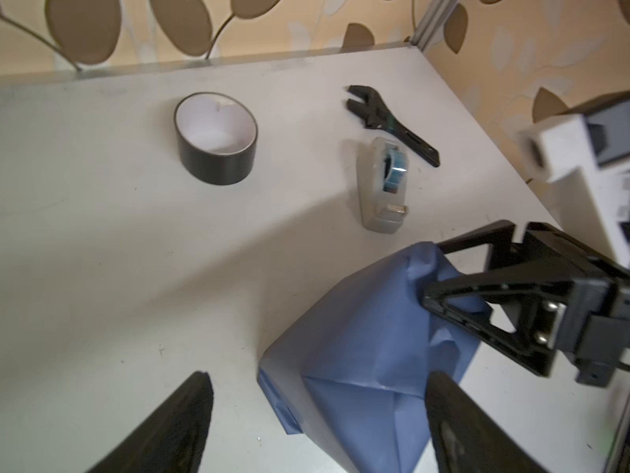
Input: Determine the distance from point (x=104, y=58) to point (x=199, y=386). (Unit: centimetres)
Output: 43.3 cm
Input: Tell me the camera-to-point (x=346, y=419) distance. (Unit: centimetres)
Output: 13.7 cm
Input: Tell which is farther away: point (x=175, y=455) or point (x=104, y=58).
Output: point (x=104, y=58)
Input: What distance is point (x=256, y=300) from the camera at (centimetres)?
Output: 27.7 cm
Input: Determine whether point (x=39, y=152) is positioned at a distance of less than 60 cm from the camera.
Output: yes
